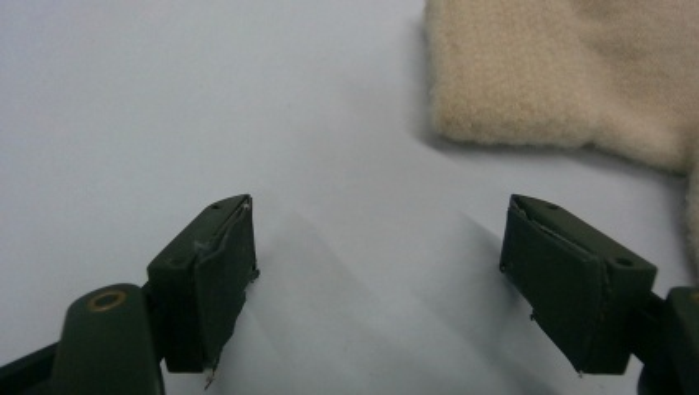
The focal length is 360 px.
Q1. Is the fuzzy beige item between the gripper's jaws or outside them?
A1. outside

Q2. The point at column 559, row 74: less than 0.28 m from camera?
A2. Yep.

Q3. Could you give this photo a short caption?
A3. Open gripper above a white surface

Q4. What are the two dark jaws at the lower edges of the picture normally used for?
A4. gripping objects

